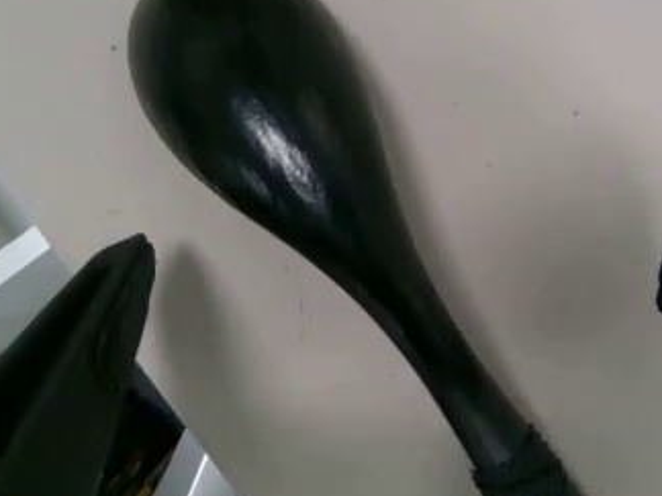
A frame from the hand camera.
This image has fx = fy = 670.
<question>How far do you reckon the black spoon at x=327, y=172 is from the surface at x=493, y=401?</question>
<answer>approximately 0.047 meters</answer>
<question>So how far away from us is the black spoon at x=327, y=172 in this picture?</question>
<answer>approximately 0.104 meters</answer>
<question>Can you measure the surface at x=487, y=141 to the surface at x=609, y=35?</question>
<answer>approximately 0.029 meters</answer>
